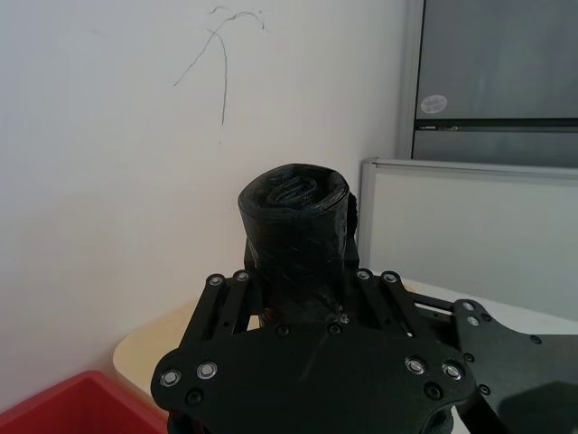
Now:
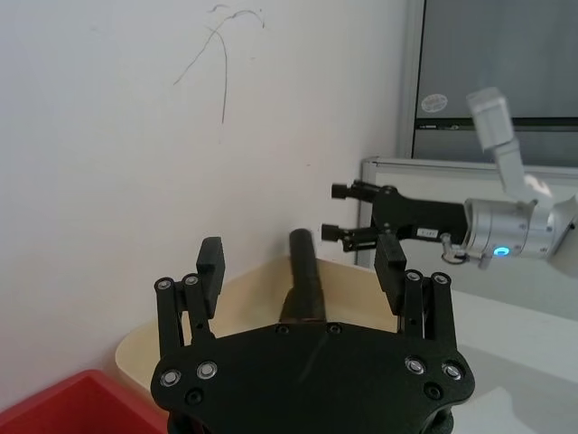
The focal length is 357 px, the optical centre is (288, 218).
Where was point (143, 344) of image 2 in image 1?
[142, 345]
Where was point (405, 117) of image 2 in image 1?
[404, 118]
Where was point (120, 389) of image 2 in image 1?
[119, 390]
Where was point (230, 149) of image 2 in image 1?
[230, 150]
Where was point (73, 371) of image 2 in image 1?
[72, 372]
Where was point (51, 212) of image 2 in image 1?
[51, 213]
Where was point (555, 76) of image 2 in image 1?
[555, 77]
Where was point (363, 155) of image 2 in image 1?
[363, 156]
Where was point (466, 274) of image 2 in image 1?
[465, 275]
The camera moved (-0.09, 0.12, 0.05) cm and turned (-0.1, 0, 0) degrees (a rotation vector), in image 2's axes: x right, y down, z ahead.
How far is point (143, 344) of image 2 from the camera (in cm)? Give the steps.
Match in image 1: (142, 345)
Lens distortion: small
Without the rotation = (142, 345) rotated by (0.1, 0, 0) degrees = (142, 344)
Shift in x = 142 − 143 = -1 px, too small to triangulate
Depth by eye ≈ 40.1 cm
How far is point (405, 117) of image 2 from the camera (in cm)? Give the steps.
Match in image 1: (404, 118)
Lens distortion: small
Without the rotation = (404, 118) rotated by (0.1, 0, 0) degrees = (404, 117)
Shift in x = 404 − 405 = -1 px, too small to triangulate
Depth by eye ≈ 100.8 cm
